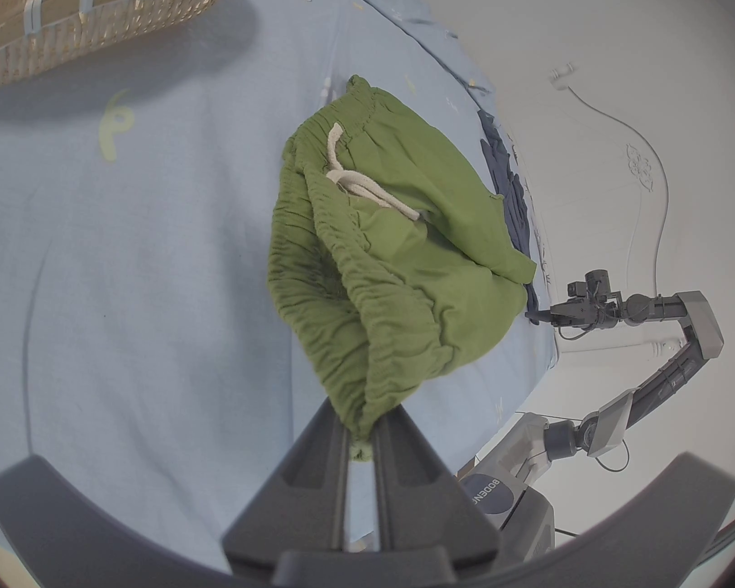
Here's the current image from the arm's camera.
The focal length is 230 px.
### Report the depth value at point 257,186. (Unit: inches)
4.9 inches

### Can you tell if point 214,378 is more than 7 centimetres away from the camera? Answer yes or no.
yes

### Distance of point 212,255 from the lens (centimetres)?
10.6 centimetres

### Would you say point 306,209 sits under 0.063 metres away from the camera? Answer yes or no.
no

